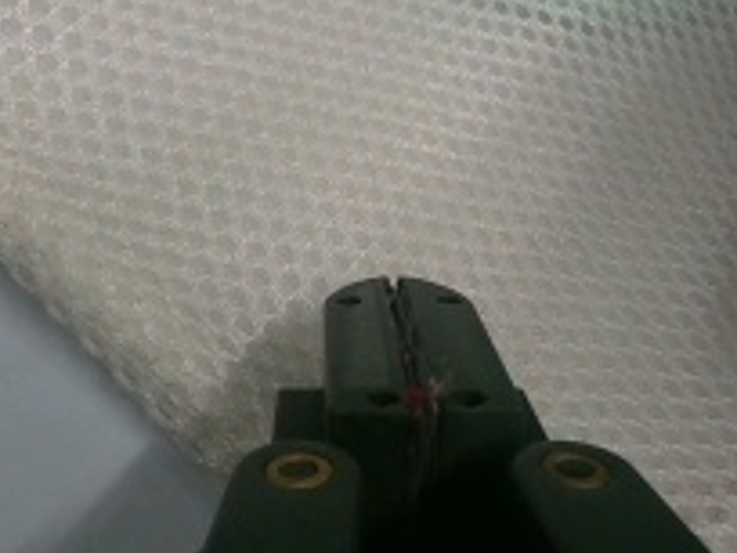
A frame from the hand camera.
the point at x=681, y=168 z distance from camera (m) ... 0.145
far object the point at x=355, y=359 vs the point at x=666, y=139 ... point at x=666, y=139
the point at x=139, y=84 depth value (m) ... 0.117
